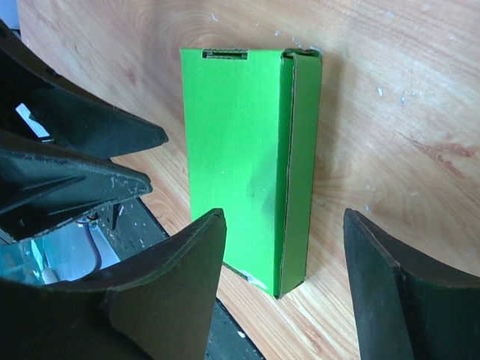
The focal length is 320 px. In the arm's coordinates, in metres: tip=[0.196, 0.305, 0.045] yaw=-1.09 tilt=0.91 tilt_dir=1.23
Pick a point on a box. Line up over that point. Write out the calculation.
Box: at (250, 88)
Where the gripper would land: (288, 209)
Offset right in the picture ≈ -0.016 m
Offset up in the picture ≈ 0.058 m
Picture right, in the arm's axes = (cos(yaw), sin(yaw)) = (cos(-1.09), sin(-1.09)) = (0.462, -0.887)
Picture up, in the arm's axes = (-sin(yaw), cos(yaw)) = (0.887, 0.462)
Move = offset right × picture right + offset up × picture up = -0.016 × (0.462, -0.887) + 0.058 × (0.887, 0.462) = (0.044, 0.041) m
Target = tip + move = (0.196, 0.305) + (0.044, 0.041) = (0.240, 0.346) m
Length of the move = √(0.044² + 0.041²) = 0.060 m
Lined up before the move (within 0.02 m)? 0.060 ≥ 0.02, so no
